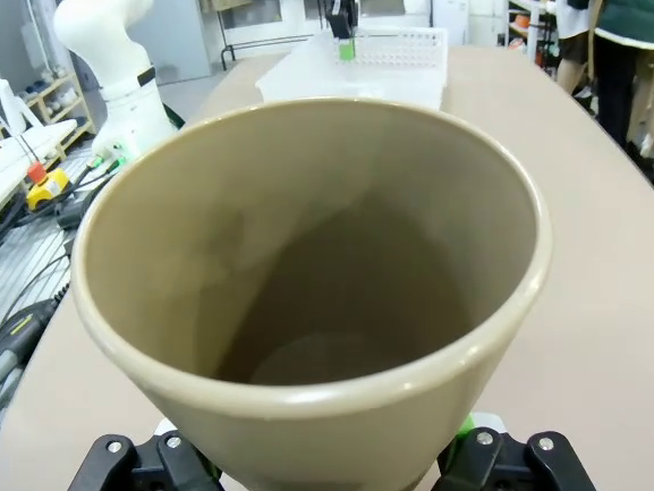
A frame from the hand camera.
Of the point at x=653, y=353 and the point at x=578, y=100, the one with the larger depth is the point at x=578, y=100.
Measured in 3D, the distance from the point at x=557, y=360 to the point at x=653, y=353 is 8.1 cm.
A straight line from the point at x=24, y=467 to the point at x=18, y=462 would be 0.8 cm long.
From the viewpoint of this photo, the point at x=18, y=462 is 20.3 cm away.
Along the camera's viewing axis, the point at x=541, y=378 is 22.3 cm out.
